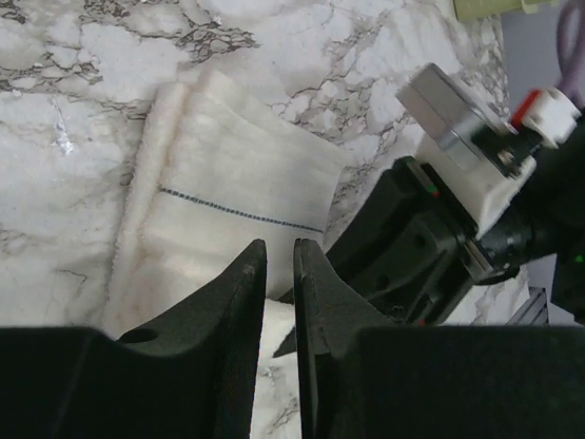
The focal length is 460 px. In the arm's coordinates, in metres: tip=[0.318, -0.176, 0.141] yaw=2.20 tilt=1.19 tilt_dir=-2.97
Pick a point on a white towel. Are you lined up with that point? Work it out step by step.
White towel: at (234, 180)
Spot straight below the gripper: (100, 246)
Error right in the image ≈ 0.073 m
Error up in the image ≈ 0.039 m
Image right, in the arm's axes = (cos(yaw), sin(yaw)) = (cos(2.20), sin(2.20)) = (-0.589, 0.808)
Image up, in the arm's axes = (-sin(yaw), cos(yaw)) = (-0.808, -0.589)
Move = error right × image right + error up × image up = 0.073 × (-0.589, 0.808) + 0.039 × (-0.808, -0.589) = (-0.075, 0.036) m
Goal = tip + move = (0.318, -0.176) + (-0.075, 0.036) = (0.243, -0.140) m
Distance to move = √((-0.075)² + 0.036²) = 0.083 m
Lined up (within 0.02 m)? 0.083 ≥ 0.02, so no
